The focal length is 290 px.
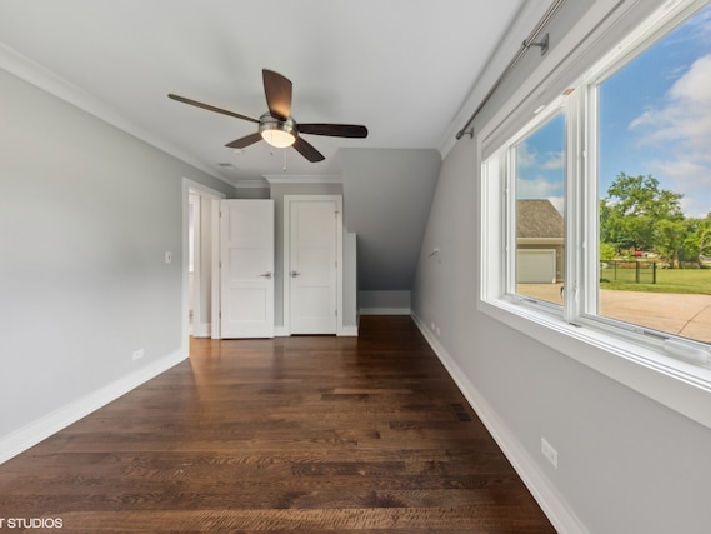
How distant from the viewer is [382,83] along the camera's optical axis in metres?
1.93

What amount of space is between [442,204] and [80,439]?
352 centimetres

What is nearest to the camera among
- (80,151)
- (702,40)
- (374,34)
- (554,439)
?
(702,40)

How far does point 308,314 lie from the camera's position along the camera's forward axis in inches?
169

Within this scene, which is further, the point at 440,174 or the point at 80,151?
the point at 440,174

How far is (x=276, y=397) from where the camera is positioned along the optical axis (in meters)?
2.43

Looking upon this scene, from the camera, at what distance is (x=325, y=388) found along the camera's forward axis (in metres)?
2.57

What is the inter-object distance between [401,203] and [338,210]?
96 cm

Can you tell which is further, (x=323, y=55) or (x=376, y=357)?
(x=376, y=357)

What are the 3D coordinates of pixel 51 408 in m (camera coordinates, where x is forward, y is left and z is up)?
(1.95, 2.02, -0.94)

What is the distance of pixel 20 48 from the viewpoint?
1.65 m

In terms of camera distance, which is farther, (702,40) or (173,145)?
(173,145)

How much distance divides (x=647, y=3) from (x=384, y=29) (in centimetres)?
105

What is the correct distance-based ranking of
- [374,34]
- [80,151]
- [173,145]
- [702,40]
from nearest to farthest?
[702,40] < [374,34] < [80,151] < [173,145]

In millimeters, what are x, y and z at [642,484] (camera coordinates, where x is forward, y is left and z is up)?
(868, -881, -666)

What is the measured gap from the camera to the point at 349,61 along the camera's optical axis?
173 cm

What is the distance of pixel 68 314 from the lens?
2061mm

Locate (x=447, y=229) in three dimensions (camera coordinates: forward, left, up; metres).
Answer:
(2.95, -0.95, 0.39)

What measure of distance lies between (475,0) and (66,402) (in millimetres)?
3432

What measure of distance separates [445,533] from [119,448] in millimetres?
1938

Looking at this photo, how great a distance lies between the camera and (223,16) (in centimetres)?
142

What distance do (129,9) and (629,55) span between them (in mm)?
2144

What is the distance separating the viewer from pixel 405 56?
1676 millimetres
